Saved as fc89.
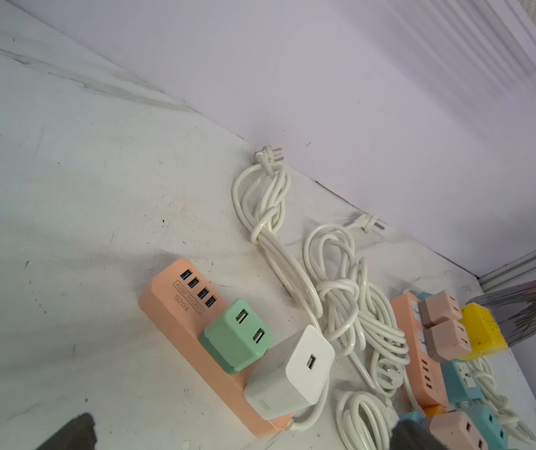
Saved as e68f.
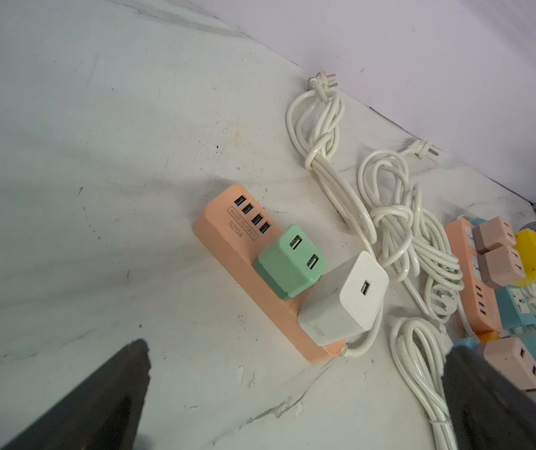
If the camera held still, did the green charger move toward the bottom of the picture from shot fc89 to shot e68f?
no
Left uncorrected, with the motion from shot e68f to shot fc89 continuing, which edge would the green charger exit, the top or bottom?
bottom
